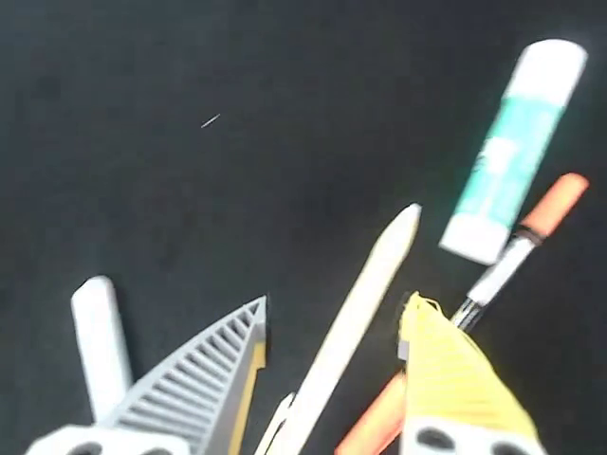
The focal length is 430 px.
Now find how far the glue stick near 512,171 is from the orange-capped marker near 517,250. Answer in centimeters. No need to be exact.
3
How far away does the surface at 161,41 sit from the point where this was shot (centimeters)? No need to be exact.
16
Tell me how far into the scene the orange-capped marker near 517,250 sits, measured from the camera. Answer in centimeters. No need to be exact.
17
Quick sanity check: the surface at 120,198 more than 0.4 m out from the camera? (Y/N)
N
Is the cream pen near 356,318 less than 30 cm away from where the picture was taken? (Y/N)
Y
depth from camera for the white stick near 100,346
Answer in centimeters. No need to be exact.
16
